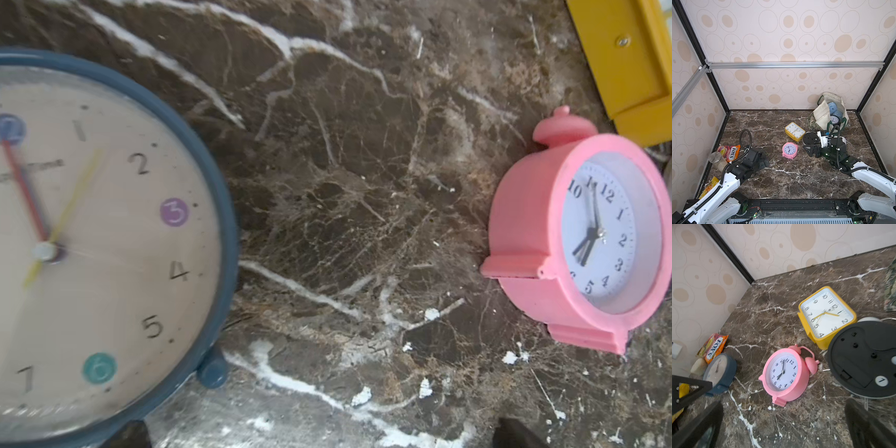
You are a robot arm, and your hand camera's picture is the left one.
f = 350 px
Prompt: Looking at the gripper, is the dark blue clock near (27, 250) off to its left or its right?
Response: Pretty sure it's left.

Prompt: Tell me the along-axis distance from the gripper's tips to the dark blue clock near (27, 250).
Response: Approximately 4.1 cm.

